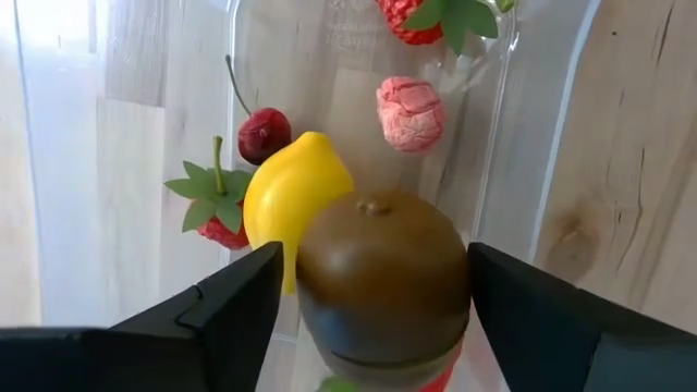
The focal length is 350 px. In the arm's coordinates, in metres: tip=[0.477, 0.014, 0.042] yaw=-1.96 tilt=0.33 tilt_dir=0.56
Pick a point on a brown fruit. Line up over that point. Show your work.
Brown fruit: pixel (380, 267)
Going straight down, the gripper lands at: (383, 260)
Error right in the picture ≈ 0.003 m
Error up in the picture ≈ 0.007 m
Picture right, in the arm's axes = (cos(yaw), sin(yaw)) = (cos(-1.96), sin(-1.96)) = (-0.379, -0.925)
Picture up, in the arm's axes = (-sin(yaw), cos(yaw)) = (0.925, -0.379)
Move = error right × picture right + error up × picture up = 0.003 × (-0.379, -0.925) + 0.007 × (0.925, -0.379) = (0.005, -0.005) m
Goal = tip + move = (0.477, 0.014) + (0.005, -0.005) = (0.482, 0.009) m
Length of the move = √(0.005² + (-0.005)²) = 0.007 m
Already lined up (within 0.02 m)? 0.007 < 0.02, so yes
